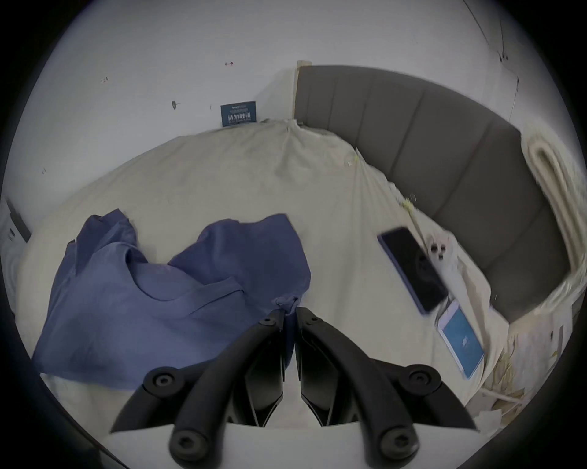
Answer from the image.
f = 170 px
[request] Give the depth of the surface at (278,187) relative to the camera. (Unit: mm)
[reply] 348 mm
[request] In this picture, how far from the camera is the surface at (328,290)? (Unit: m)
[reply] 0.223 m
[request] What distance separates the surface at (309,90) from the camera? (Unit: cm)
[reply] 55.6 cm
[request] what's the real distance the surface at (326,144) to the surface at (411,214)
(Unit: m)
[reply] 0.322 m
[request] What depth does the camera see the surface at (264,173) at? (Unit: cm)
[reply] 38.0 cm
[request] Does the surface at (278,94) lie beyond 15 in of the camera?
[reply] yes
